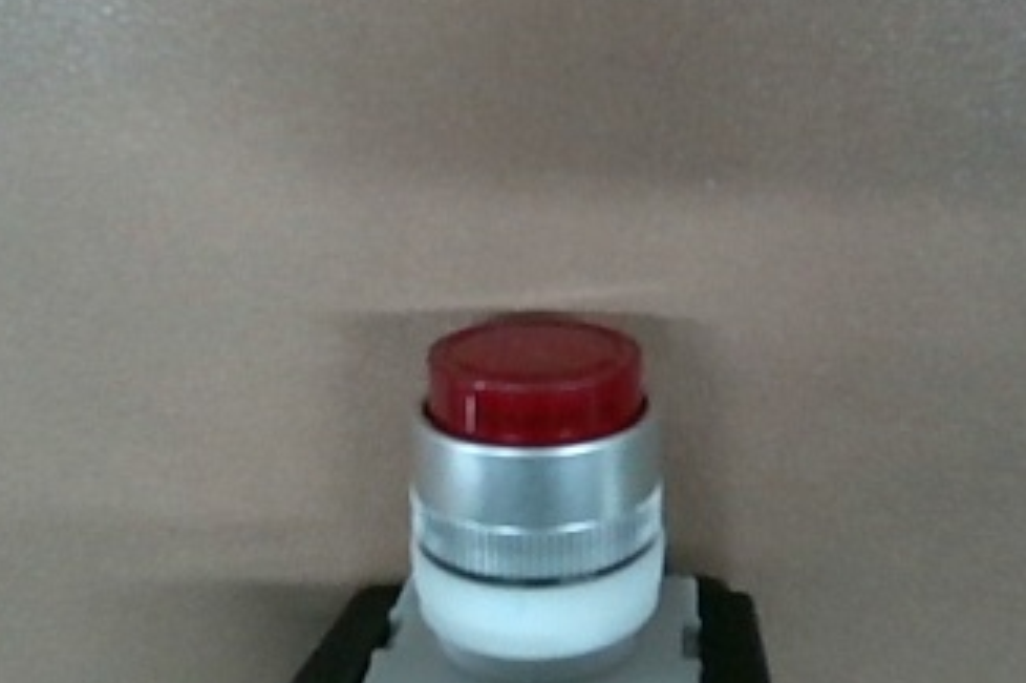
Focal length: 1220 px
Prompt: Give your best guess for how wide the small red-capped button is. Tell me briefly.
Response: The small red-capped button: about 23 millimeters.

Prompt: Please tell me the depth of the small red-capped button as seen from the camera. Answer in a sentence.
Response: It's roughly 133 millimeters from the lens.

